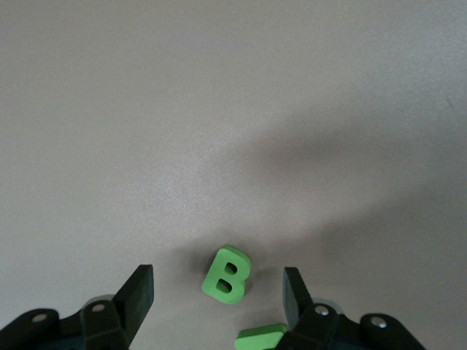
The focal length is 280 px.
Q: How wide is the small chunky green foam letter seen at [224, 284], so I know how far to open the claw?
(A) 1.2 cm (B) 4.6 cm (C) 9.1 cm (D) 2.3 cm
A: (D) 2.3 cm
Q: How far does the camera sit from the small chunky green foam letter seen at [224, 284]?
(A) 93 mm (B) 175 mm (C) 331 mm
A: (B) 175 mm
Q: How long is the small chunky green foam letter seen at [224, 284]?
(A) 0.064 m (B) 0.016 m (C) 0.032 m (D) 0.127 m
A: (C) 0.032 m
